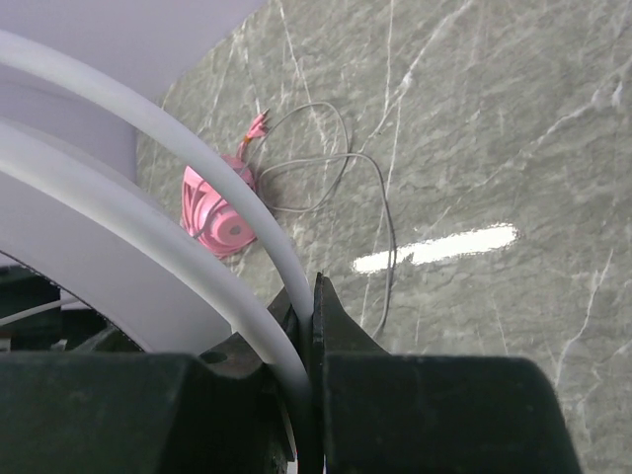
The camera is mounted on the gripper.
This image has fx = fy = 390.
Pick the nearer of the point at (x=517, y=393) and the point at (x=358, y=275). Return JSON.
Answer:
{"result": "point at (x=517, y=393)"}
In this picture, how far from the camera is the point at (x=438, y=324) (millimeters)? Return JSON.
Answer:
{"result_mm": 423}
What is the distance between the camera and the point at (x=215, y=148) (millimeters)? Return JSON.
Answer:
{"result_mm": 734}
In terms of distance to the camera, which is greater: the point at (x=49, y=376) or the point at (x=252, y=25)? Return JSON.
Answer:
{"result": "point at (x=252, y=25)"}
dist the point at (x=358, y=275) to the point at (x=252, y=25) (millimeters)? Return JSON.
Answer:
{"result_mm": 497}
